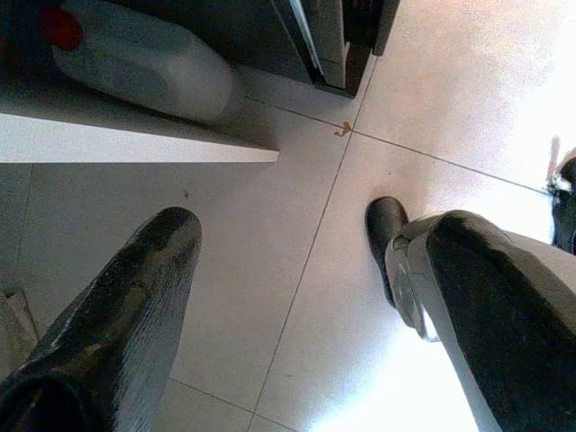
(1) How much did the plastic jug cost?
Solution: The photo can't tell us what the jug cost.
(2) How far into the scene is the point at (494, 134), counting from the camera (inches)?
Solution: 23.3 in.
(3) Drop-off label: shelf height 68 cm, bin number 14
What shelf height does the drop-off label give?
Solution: 68 cm
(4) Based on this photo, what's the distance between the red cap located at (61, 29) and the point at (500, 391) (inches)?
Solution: 19.9 in.
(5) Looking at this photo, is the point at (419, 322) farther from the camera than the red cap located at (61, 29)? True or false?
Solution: False.
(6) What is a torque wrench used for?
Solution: It tightens a bolt or nut to a specific torque.
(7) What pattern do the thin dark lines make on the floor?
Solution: They form a grid of straight lines between the tiles.
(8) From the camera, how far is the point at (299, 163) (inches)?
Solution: 25.1 in.
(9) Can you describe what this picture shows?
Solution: Looking down between two dark gripper fingers, the camera sees a pale tiled floor with a dark shoe on it, a white panel edge, and a whitish plastic jug with a red top lying at the upper left.
